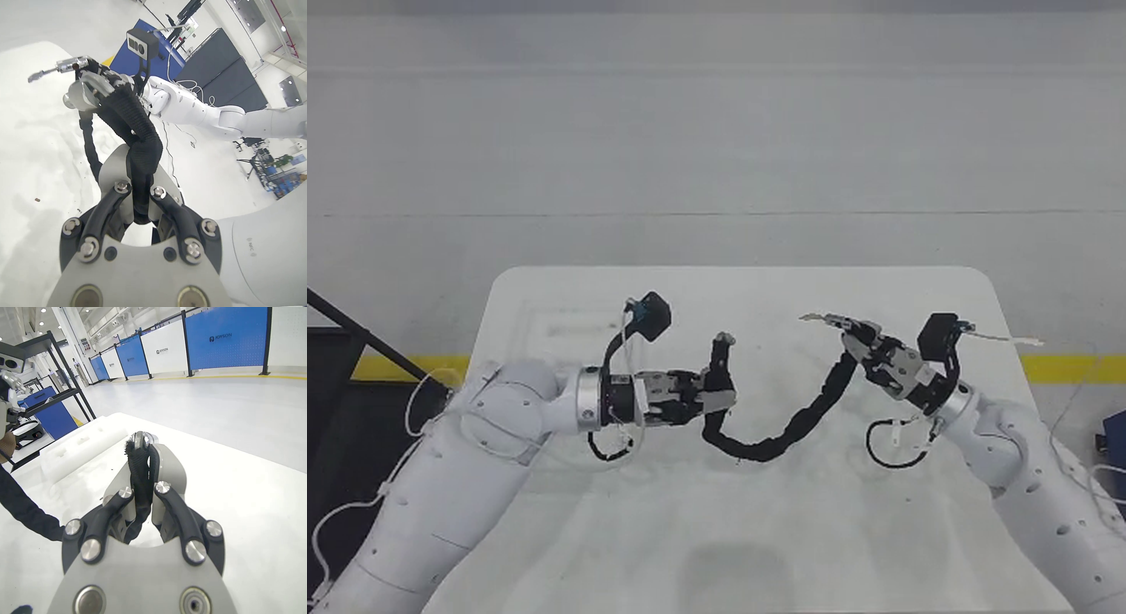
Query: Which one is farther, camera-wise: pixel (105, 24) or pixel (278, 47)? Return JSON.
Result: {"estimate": "pixel (278, 47)"}
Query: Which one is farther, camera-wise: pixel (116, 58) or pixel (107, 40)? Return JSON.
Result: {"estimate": "pixel (107, 40)"}
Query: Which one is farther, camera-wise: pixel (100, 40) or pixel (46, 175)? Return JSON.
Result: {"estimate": "pixel (100, 40)"}
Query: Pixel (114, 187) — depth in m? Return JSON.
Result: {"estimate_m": 0.09}
